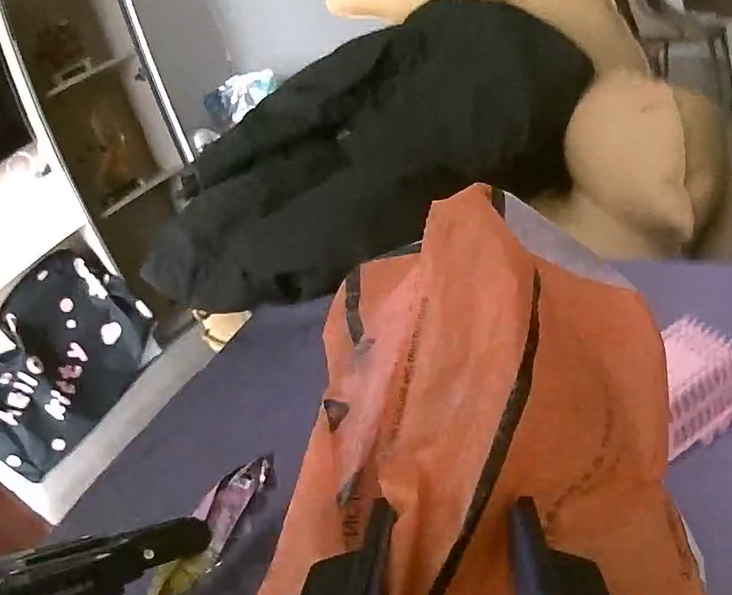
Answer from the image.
Q1. camera distance: the spot at pixel (707, 2) less than the black coat at (416, 119)? (Y/N)
A1. N.

Q2. How far into the scene is the spot at pixel (728, 184), counting from the camera? A rough figure will do. Say it as you would aloud.
A2. Forty-five centimetres.

Q3. I need the actual distance from the black coat at (416, 119) to the spot at pixel (317, 388), not the on-screen one. A rough figure will do. Say it as you would aloud.
A3. Forty centimetres.

Q4. How distant is the spot at pixel (466, 420) from the spot at pixel (707, 2)? A rough figure will do. Say it as you would aloud.
A4. Two hundred seventy-nine centimetres.

Q5. From the spot at pixel (728, 184), how far is the spot at pixel (627, 426)? A rough figure will do. Say it as you would aloud.
A5. Forty-seven centimetres.

Q6. Estimate the distance that separates the spot at pixel (541, 541) and the spot at pixel (545, 432). A rough figure will do. Say it as you would aloud.
A6. Three centimetres.

